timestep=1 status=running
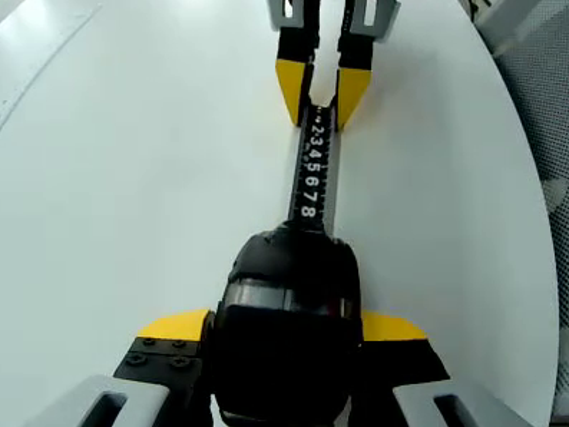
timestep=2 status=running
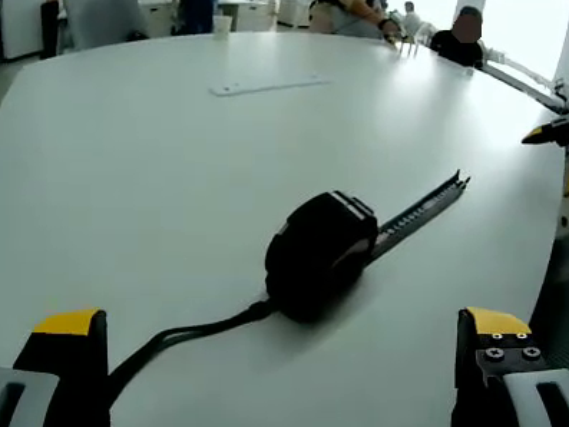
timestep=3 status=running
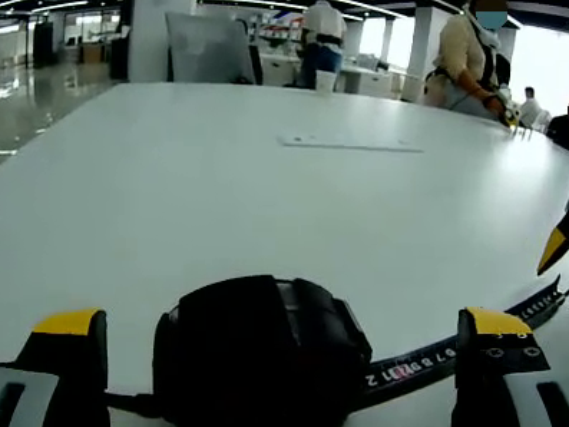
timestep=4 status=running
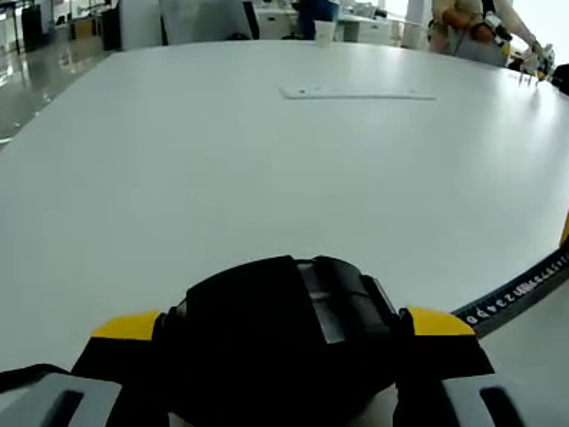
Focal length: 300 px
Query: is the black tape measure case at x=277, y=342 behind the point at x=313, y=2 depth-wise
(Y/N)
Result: N
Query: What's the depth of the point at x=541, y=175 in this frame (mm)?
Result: 317 millimetres
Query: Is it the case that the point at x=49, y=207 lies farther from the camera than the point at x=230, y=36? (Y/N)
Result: N
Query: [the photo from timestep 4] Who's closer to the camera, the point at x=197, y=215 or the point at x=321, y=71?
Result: The point at x=197, y=215
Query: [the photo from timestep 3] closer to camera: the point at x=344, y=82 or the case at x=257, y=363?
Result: The case at x=257, y=363
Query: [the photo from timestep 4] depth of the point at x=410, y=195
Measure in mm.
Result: 271 millimetres
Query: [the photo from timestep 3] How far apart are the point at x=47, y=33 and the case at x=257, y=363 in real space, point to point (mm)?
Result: 6127 millimetres
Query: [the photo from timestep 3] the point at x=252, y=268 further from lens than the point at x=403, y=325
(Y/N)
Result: Y
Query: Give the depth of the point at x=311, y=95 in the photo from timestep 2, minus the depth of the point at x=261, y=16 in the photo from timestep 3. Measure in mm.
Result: -3865 millimetres
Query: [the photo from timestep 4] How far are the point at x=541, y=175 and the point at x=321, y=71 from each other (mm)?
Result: 495 millimetres
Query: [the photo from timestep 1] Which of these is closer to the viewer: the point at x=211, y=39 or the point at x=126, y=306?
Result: The point at x=126, y=306
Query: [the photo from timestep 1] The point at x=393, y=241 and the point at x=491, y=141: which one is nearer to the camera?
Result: The point at x=393, y=241
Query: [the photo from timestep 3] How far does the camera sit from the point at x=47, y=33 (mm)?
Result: 3381 millimetres
